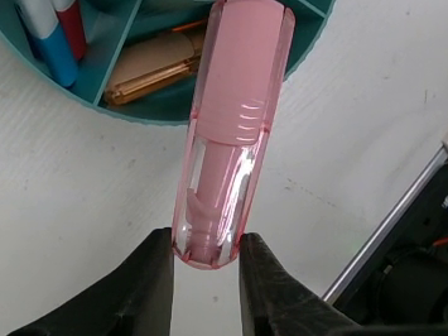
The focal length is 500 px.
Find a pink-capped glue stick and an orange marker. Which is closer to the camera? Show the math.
Pink-capped glue stick: pixel (241, 72), depth ≈ 13.8 cm
Orange marker: pixel (149, 73), depth ≈ 22.3 cm
Depths: 13.8 < 22.3
Closer: pink-capped glue stick
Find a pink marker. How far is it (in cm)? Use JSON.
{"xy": [232, 123], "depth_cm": 13.7}
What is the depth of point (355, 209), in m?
0.362
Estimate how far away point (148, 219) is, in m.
0.296
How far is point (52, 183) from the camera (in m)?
0.267
